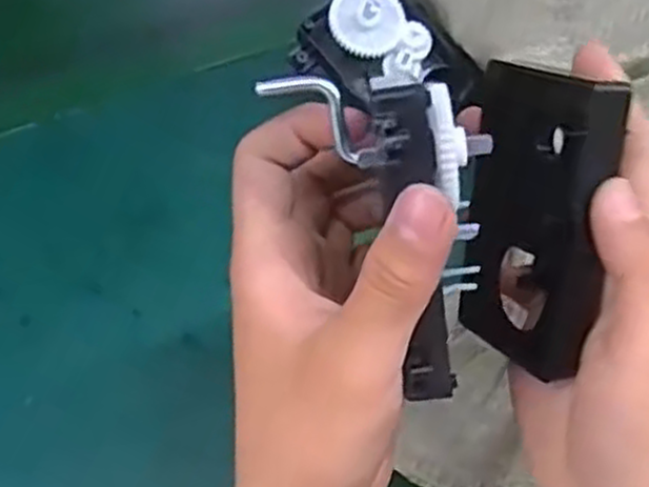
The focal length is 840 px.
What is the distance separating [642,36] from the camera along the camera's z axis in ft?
1.372

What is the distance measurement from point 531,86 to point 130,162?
0.280 meters

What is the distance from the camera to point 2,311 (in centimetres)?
45.9

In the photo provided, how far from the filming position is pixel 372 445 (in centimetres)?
26.0

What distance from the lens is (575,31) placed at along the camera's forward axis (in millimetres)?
431

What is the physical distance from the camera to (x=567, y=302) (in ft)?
0.904

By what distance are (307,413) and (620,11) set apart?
292 mm

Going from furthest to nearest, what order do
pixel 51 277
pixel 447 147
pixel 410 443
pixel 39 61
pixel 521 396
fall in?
pixel 39 61
pixel 51 277
pixel 410 443
pixel 521 396
pixel 447 147

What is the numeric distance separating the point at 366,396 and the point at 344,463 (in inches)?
0.96

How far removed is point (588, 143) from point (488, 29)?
214 millimetres

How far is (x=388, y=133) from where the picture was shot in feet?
0.787

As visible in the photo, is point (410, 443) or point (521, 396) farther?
point (410, 443)

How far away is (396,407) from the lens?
260 mm

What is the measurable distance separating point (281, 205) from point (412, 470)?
157 millimetres

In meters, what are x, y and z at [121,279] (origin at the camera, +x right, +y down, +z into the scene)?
(-0.112, 0.020, 0.472)

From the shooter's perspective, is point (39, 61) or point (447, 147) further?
point (39, 61)

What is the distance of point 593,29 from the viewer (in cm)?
42.9

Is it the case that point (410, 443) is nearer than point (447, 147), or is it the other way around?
point (447, 147)

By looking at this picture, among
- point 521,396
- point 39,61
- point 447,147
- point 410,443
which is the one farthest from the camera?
point 39,61

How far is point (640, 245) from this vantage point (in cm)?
24.5

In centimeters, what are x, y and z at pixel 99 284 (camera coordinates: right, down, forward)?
(-12.3, 2.3, 47.0)

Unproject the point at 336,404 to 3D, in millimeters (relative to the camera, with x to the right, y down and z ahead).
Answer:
(4, 48, 250)

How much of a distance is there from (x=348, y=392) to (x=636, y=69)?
25.6 centimetres
